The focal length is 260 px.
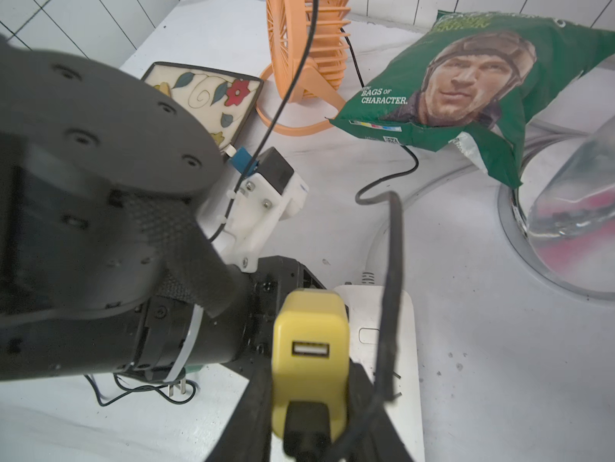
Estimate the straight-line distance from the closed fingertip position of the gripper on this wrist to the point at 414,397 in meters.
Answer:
0.17

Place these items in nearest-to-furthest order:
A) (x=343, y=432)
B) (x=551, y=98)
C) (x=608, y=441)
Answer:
(x=343, y=432) < (x=608, y=441) < (x=551, y=98)

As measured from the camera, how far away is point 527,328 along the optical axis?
22.4 cm

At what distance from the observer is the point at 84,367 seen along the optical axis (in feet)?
0.35

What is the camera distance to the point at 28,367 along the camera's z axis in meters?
0.10

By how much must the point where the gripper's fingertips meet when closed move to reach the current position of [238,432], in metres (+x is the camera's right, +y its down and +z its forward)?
(-0.018, -0.009, -0.037)

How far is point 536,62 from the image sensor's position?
0.21 metres

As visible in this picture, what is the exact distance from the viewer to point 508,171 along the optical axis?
0.20m

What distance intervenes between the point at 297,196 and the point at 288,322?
85 millimetres

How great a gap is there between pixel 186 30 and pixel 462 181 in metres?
0.52

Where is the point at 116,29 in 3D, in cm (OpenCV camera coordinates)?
(-33.3, -32.8, 45.6)

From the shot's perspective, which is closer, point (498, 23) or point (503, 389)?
point (503, 389)

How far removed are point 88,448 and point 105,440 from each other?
0.02 metres

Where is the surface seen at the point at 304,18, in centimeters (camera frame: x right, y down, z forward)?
(-0.3, -18.2, 23.8)

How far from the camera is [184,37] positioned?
0.47 meters

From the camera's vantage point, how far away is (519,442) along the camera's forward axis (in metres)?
0.20

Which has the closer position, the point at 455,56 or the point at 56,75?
the point at 56,75

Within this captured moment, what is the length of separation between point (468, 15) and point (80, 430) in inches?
21.80

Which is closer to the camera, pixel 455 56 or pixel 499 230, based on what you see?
pixel 455 56

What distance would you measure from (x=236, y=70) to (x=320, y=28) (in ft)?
0.65

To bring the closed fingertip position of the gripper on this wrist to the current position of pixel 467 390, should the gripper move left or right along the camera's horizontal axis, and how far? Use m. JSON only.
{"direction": "right", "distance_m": 0.134}

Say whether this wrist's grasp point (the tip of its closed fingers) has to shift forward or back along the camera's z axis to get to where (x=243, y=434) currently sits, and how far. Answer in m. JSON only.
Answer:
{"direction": "back", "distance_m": 0.037}

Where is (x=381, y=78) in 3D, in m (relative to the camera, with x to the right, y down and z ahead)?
(0.074, -0.141, 0.256)

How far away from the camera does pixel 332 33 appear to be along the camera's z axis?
10.37 inches

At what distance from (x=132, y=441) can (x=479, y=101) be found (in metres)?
0.42

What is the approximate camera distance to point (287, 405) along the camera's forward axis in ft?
0.24

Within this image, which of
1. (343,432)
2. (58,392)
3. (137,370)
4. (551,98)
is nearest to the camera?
(343,432)
